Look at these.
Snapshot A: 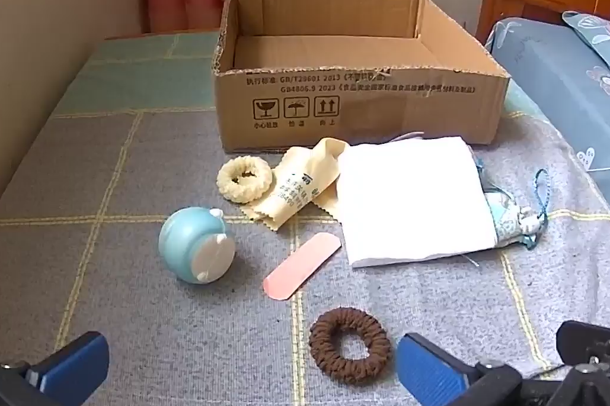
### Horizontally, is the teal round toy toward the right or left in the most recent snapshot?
left

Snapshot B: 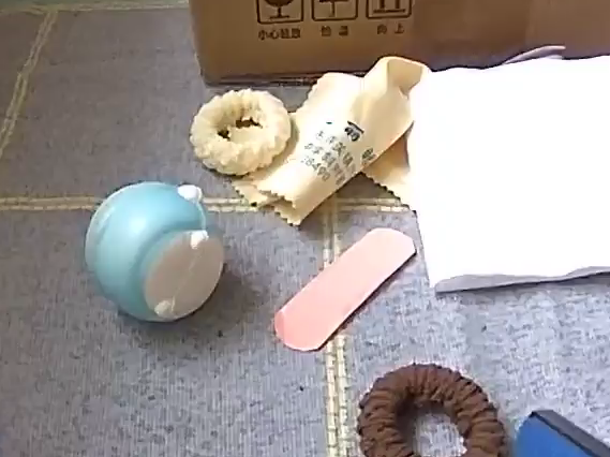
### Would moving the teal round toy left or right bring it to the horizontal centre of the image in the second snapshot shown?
right

